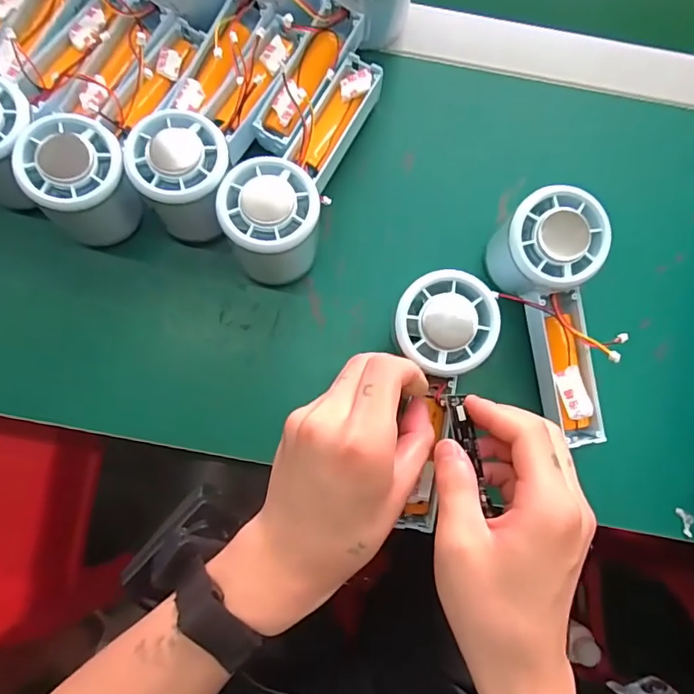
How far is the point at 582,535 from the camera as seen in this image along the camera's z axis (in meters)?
0.230

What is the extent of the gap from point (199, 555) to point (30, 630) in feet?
1.276

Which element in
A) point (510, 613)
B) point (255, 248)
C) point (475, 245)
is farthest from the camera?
point (475, 245)

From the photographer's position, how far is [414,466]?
26.7 cm

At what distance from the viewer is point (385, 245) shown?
0.346 metres

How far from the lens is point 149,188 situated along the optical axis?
286mm

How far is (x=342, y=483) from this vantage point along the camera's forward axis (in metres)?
0.228

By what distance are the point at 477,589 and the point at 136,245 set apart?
0.299m

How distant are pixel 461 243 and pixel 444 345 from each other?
98 millimetres

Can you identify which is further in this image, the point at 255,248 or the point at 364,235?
the point at 364,235

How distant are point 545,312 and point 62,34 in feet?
1.133

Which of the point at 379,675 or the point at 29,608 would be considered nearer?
the point at 379,675

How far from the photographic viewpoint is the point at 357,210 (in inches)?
13.81

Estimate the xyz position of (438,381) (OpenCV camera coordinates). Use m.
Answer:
(0.054, 0.021, 0.295)

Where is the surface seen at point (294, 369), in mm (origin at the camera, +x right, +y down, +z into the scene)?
(-35, 16, 338)

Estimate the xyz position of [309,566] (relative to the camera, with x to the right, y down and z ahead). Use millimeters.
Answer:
(-19, 108, 240)

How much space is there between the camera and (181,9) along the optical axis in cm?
32.9

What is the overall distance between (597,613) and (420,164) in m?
0.911

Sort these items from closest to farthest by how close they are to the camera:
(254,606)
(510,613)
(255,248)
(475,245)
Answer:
(510,613)
(254,606)
(255,248)
(475,245)

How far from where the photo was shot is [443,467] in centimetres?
26.2

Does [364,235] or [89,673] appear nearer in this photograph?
[89,673]

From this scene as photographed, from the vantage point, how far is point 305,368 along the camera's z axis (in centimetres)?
33.6

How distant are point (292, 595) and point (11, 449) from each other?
0.405m
